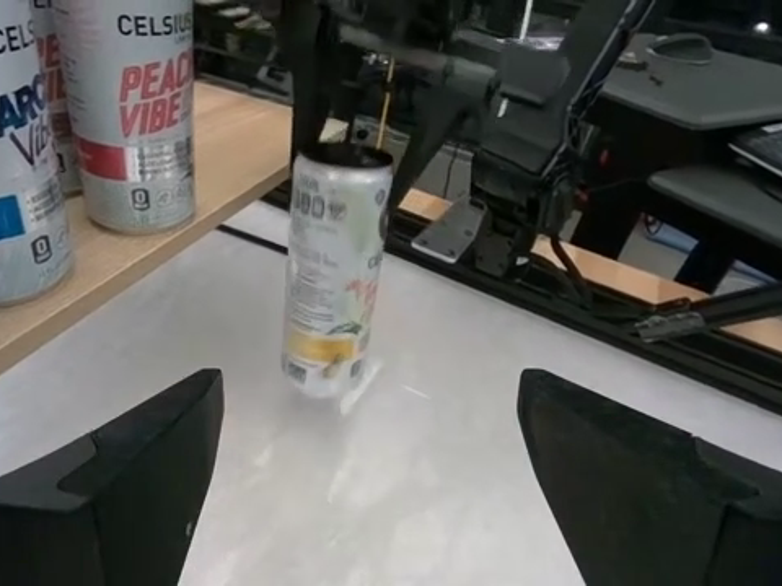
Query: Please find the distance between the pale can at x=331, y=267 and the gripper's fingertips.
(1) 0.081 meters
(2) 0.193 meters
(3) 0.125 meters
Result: (2) 0.193 meters
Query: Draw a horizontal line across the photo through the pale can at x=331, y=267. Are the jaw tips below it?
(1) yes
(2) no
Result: (1) yes
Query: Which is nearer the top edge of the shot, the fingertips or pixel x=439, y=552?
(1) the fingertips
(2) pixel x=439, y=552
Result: (1) the fingertips
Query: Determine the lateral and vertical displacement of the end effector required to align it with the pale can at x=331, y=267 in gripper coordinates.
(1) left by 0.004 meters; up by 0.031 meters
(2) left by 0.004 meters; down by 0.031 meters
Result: (2) left by 0.004 meters; down by 0.031 meters
